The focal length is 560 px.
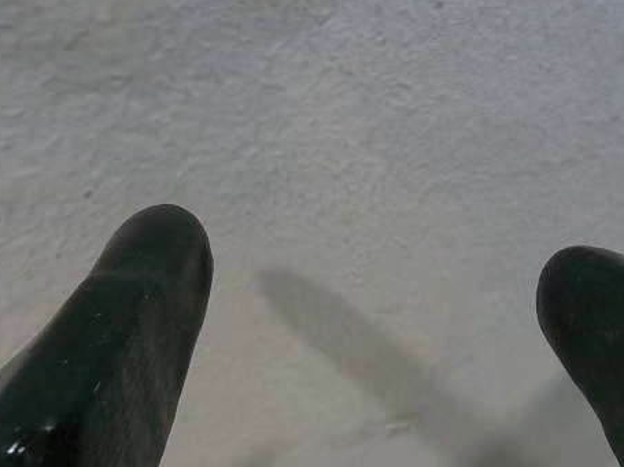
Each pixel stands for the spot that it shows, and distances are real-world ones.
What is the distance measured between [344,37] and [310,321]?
0.081m

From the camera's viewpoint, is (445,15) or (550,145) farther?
(550,145)

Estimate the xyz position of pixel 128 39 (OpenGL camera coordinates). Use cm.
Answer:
(-3.1, 3.3, -9.6)

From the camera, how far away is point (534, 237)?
0.510ft

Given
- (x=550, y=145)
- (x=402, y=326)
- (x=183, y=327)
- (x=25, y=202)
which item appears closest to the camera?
(x=183, y=327)

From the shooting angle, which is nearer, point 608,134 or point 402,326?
point 608,134

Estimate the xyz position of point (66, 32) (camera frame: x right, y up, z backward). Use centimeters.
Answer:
(-4.0, 3.3, -9.3)

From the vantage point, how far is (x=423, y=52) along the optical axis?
0.112m

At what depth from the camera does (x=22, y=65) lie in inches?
3.72

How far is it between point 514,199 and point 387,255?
0.037 m

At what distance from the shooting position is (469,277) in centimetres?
16.1

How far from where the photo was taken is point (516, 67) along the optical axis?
118mm

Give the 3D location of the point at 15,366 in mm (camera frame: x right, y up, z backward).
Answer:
(-33, -15, -63)

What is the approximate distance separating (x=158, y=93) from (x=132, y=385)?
57 mm

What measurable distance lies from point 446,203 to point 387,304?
37mm

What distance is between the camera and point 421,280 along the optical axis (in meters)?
0.157

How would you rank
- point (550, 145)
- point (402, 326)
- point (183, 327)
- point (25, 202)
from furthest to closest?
point (402, 326) > point (550, 145) > point (25, 202) > point (183, 327)

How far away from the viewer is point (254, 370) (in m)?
0.165

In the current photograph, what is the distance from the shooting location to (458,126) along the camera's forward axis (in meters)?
0.125

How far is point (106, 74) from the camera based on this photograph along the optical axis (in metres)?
0.099

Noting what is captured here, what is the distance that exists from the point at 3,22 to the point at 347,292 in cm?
10.0

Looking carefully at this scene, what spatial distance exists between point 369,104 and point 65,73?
0.190 ft

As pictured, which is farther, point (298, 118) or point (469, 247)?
point (469, 247)
